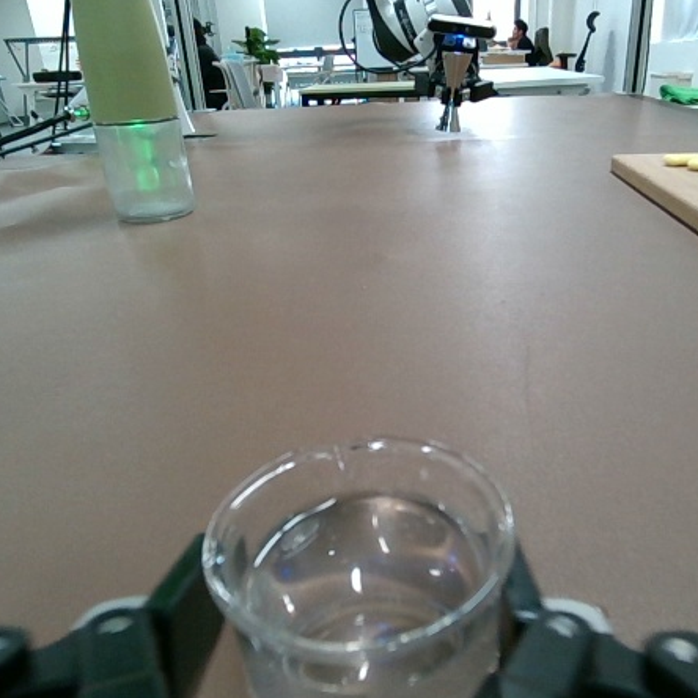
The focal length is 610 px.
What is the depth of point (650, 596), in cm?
15.3
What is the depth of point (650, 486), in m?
0.19
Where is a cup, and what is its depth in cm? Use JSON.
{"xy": [357, 560], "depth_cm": 16.0}
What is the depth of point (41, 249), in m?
0.47
